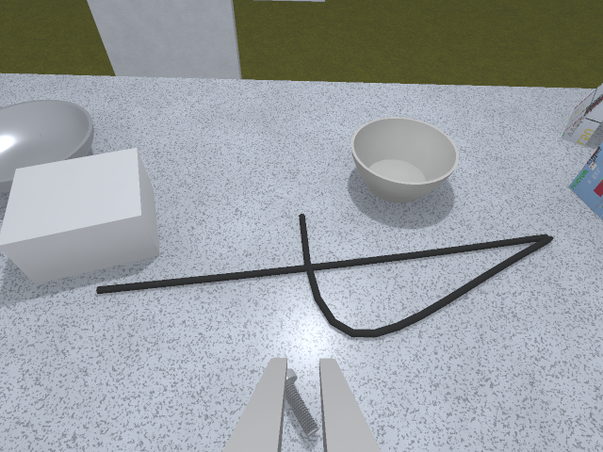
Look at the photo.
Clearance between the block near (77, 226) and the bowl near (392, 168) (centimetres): 15.6
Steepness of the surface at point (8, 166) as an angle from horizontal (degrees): 1
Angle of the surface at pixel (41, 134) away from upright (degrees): 56
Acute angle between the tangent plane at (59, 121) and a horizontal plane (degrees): 52
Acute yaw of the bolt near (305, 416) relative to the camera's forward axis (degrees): 32
